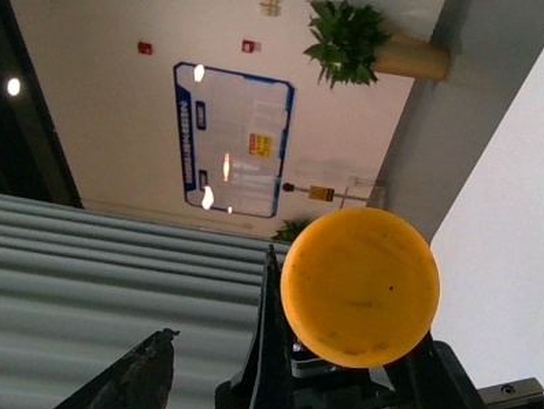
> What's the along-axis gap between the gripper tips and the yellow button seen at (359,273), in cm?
3.1 cm.
